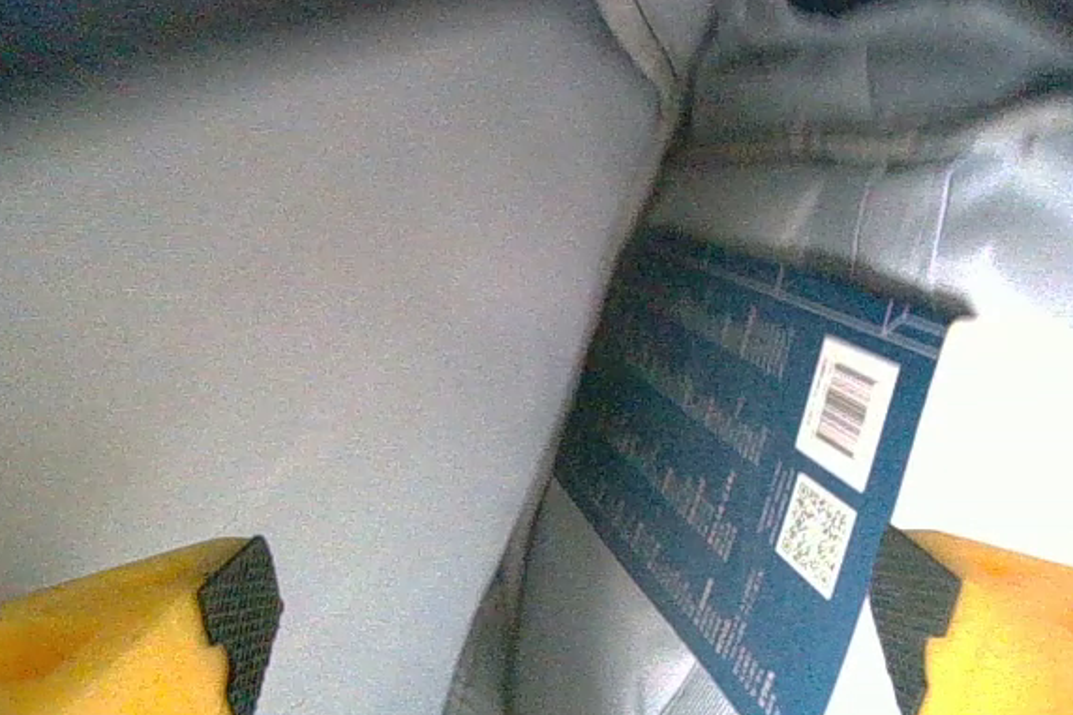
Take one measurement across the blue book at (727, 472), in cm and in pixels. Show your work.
Physical size ~ 12.7 cm
Edges: (677, 631), (795, 259)
Size in pixels = sqrt((795 - 677)**2 + (631 - 259)**2) = 390 px
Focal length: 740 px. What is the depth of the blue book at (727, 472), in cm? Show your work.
Depth = focal length * physical size / size in pixels = 740 * 12.7 / 390 = 24.1 cm
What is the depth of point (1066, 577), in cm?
7.4
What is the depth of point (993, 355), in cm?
17.8
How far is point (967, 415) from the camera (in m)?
0.181
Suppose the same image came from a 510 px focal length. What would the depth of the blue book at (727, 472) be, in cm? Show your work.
Depth = focal length * physical size / size in pixels = 510 * 12.7 / 390 = 16.6 cm
